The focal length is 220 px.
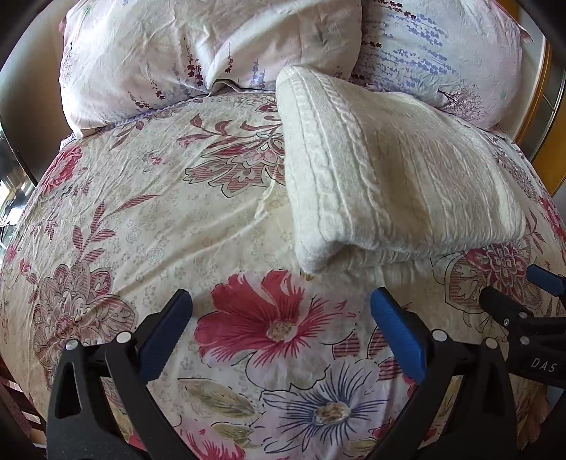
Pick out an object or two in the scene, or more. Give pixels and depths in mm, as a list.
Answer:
- floral bedspread (177, 219): 141 mm

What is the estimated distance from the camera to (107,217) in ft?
0.48

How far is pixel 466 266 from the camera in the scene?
0.12 meters

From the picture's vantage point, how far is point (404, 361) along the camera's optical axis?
2.58 inches

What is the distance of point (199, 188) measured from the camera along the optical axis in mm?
158

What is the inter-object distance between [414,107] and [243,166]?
0.19 m

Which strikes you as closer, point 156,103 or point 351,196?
point 351,196

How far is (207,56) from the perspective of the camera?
197mm

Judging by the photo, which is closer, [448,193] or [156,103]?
[448,193]

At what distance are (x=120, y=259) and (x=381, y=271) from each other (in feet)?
0.58

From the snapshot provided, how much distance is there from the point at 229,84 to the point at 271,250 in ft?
0.89

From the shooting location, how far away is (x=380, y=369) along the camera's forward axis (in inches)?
3.47

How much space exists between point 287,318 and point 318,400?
4.8 centimetres

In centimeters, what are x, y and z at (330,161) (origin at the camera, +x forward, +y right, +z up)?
(9.6, 2.3, 3.2)

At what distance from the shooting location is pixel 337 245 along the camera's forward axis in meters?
0.09

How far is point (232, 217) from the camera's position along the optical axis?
0.14m

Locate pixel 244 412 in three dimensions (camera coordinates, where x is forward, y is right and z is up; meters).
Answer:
(0.077, -0.018, -0.087)
